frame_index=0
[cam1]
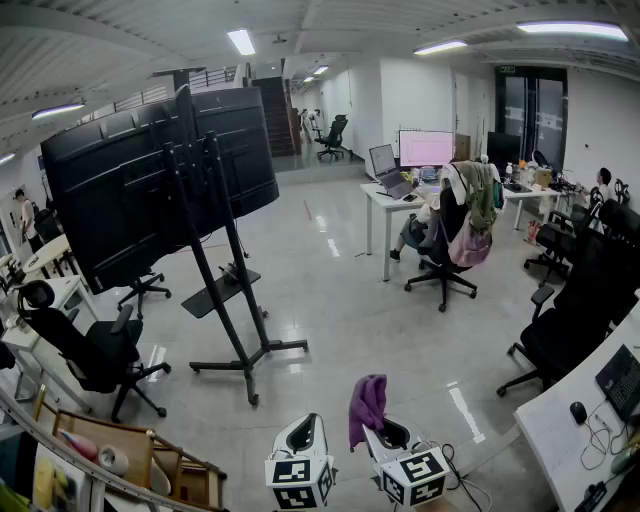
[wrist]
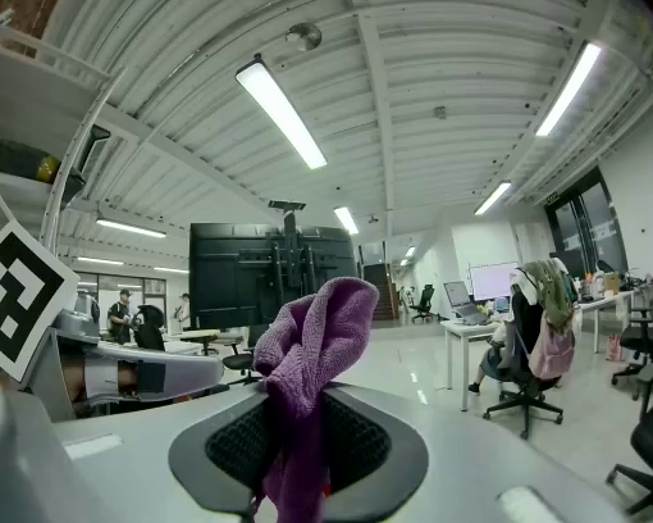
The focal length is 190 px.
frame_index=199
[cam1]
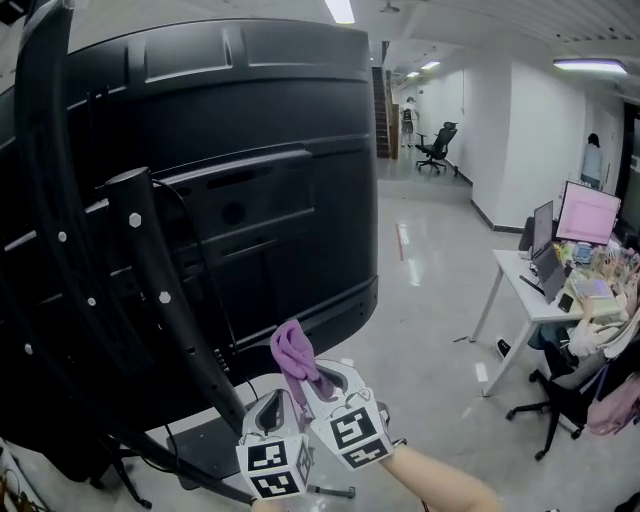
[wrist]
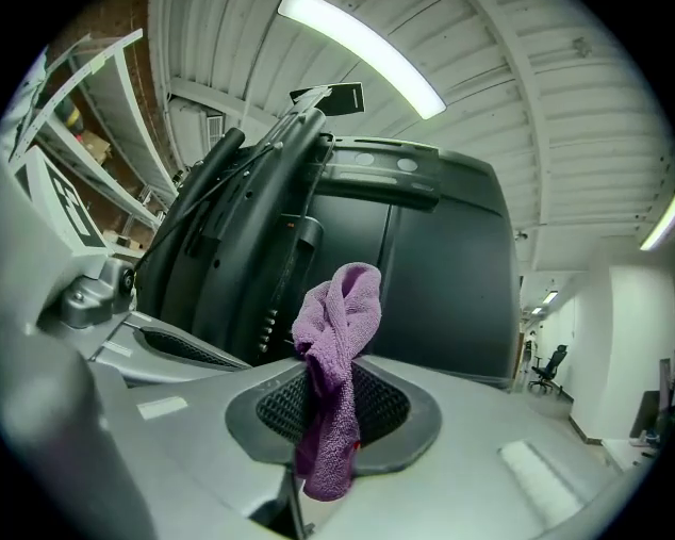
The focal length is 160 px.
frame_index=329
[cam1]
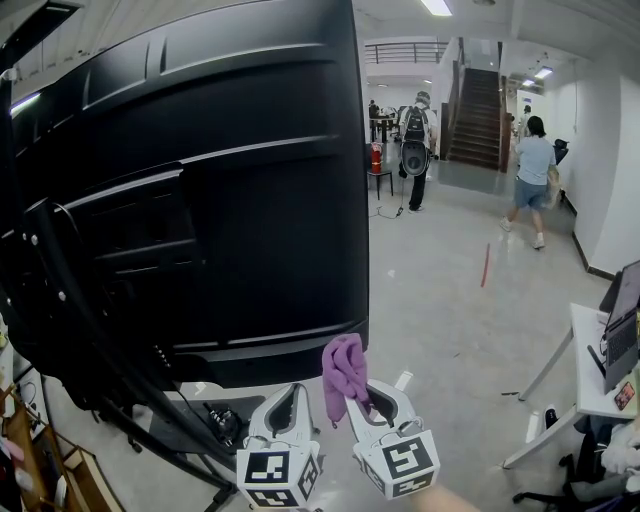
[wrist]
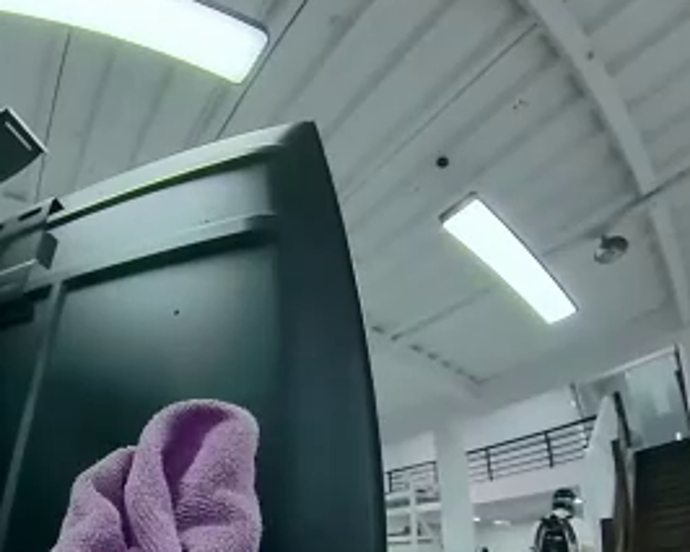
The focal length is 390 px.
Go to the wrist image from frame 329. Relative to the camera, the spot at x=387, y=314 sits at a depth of 10.2 feet.
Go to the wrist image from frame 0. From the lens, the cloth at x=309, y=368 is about 0.3 feet away.
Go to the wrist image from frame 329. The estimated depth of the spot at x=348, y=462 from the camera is 0.8 feet.
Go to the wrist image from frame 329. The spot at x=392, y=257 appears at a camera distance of 8.6 feet.
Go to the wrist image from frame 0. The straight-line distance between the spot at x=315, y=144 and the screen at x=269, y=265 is 4.1 feet.
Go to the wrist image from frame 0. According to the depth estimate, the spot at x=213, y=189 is 8.3 feet from the camera.
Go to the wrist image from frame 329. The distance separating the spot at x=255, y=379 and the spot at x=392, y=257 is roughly 7.8 feet.
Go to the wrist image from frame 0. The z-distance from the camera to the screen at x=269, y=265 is 3.7 feet.
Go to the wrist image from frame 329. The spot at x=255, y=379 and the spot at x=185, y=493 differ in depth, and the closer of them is the spot at x=185, y=493.
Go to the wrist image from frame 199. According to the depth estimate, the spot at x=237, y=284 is 0.5 feet from the camera.
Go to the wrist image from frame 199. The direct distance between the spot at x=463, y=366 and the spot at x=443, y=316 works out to 0.3 feet.
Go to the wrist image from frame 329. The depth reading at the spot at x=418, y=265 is 8.9 feet.
